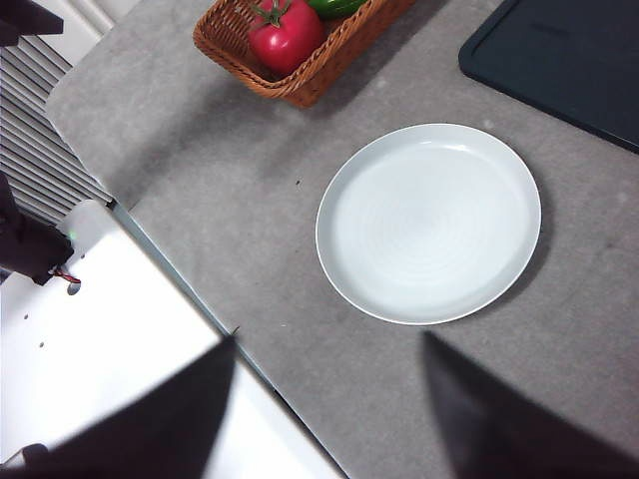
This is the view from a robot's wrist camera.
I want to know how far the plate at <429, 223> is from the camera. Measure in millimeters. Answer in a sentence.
The plate at <429, 223> has a depth from the camera of 389 millimeters.

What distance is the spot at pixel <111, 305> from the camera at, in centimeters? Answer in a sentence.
The distance from the camera to the spot at pixel <111, 305> is 48.8 centimeters.

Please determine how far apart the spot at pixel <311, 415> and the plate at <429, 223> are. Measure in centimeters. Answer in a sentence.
The Euclidean distance from the spot at pixel <311, 415> to the plate at <429, 223> measures 18.8 centimeters.

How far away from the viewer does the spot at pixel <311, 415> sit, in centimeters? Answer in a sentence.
Seen from the camera, the spot at pixel <311, 415> lies at a depth of 36.3 centimeters.

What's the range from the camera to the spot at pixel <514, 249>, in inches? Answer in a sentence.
From where the picture was taken, the spot at pixel <514, 249> is about 13.8 inches away.

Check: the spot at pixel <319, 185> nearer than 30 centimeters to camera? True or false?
false

